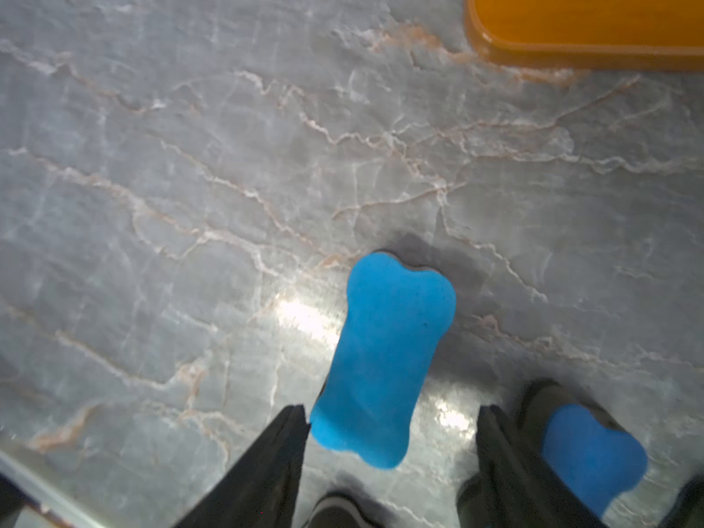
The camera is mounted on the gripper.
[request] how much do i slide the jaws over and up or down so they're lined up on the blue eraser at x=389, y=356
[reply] 0 mm left; 14 mm up.
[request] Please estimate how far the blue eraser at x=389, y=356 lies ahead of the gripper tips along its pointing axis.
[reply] 14 mm.
